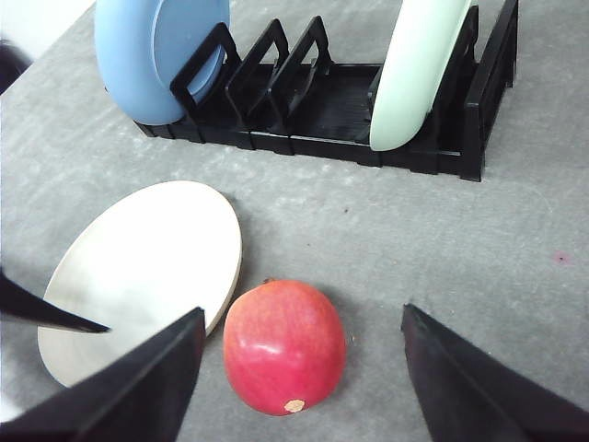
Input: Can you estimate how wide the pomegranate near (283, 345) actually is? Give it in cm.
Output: It's about 7.4 centimetres across.
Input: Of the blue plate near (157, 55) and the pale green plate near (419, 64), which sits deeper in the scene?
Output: My answer is the blue plate.
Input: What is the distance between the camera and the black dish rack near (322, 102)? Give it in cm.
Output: Around 42.8 centimetres.
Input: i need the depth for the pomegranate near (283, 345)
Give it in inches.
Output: 9.0 inches from the camera.
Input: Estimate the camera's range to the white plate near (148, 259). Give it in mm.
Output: 403 millimetres.
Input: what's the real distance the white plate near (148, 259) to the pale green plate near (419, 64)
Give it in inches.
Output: Approximately 11.9 inches.
